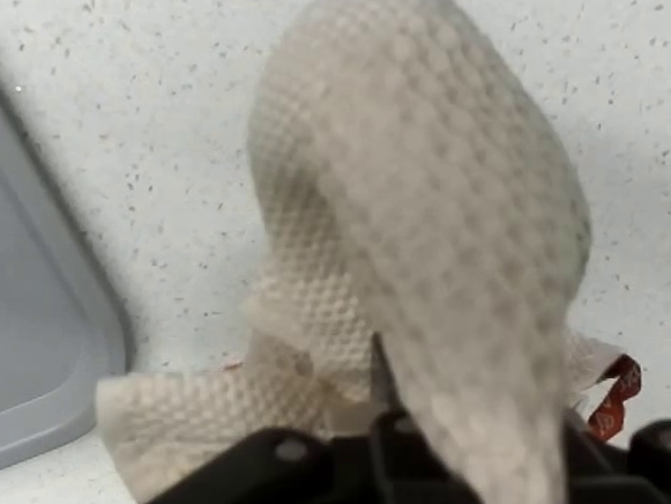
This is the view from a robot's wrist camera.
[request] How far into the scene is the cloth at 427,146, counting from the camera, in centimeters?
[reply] It's about 13.4 centimeters away.
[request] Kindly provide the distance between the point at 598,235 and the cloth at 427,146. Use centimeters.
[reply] Close to 28.4 centimeters.
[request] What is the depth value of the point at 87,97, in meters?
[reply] Roughly 0.330 meters from the viewpoint.
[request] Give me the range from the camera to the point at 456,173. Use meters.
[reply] About 0.133 meters from the camera.
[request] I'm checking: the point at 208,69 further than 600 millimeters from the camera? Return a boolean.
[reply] False
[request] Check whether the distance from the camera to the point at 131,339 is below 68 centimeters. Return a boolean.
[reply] True
